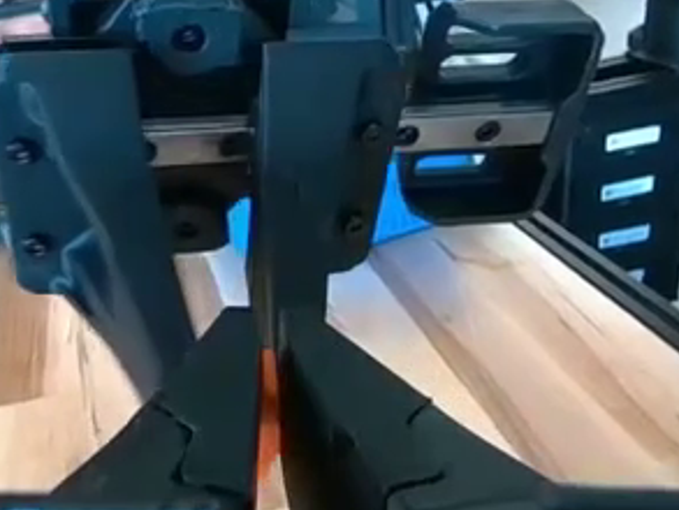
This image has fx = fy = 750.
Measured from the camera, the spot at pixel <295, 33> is 15.7 cm away.
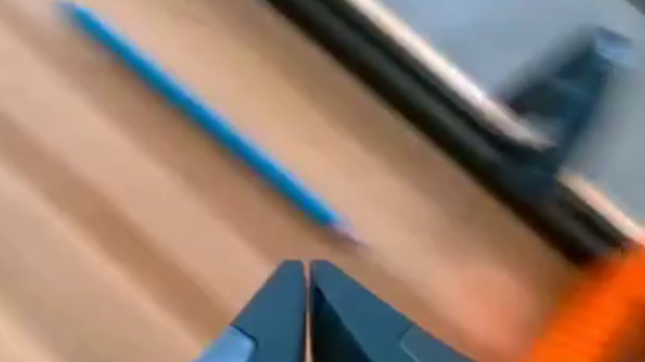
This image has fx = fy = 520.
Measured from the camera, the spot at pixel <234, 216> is 22.7 cm away.
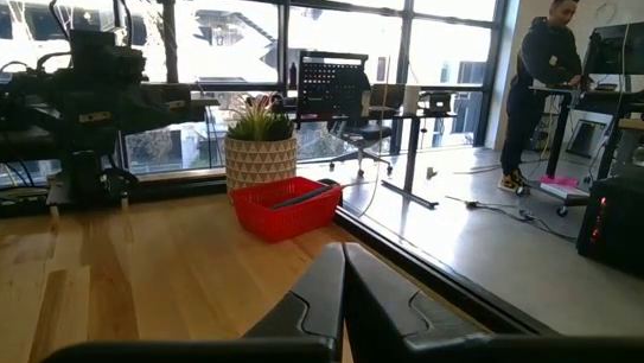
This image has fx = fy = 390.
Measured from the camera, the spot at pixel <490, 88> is 523.0 cm away.
